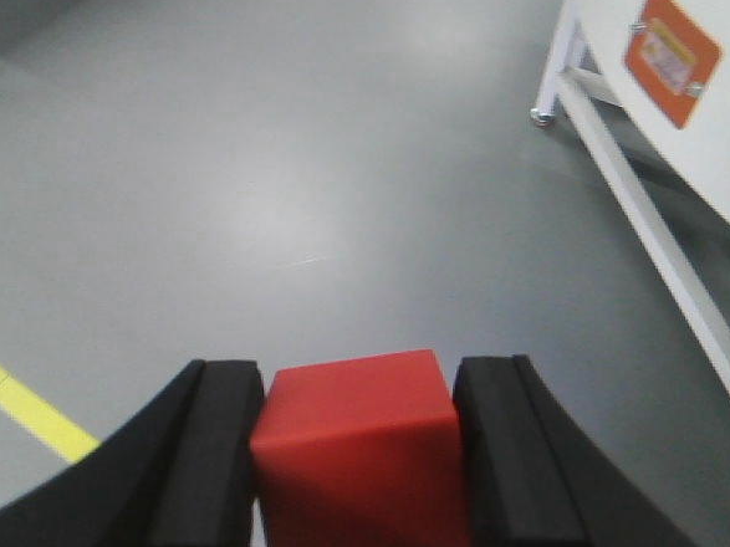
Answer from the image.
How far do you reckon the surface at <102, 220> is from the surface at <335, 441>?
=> around 1.45 meters
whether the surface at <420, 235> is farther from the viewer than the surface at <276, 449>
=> yes
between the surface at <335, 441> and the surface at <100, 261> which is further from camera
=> the surface at <100, 261>
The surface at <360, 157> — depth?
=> around 1.52 meters
